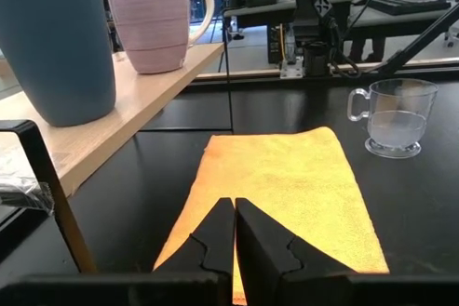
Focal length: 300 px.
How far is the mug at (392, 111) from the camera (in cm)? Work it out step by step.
True size ≈ 10.2 cm
Edge pixels: (392, 79), (392, 157)
Size in pixels = 157 - 79 = 78 px
Distance from the camera = focal length × true size / size in pixels = 300 × 10.2 / 78 = 39.2 cm
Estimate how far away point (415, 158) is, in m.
0.38
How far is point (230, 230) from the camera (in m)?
0.08
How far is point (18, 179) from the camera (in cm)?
15.0
